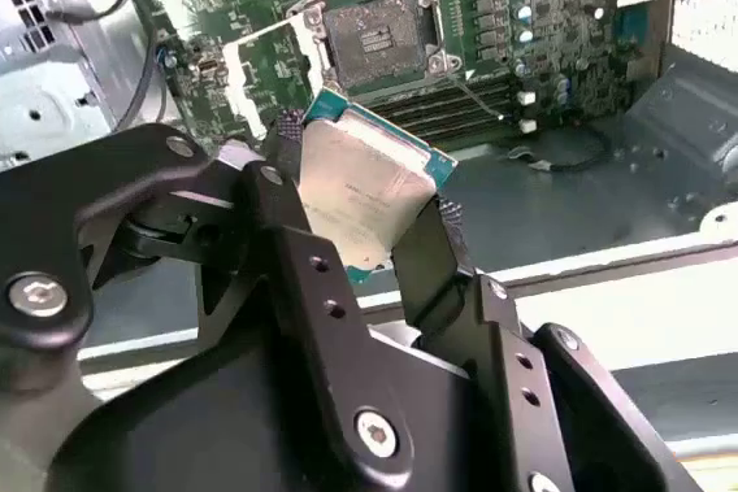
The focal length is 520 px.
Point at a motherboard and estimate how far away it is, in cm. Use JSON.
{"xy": [468, 25], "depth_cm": 32.7}
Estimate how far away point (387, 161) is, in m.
0.14
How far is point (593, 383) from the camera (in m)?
0.10
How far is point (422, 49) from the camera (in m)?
0.34
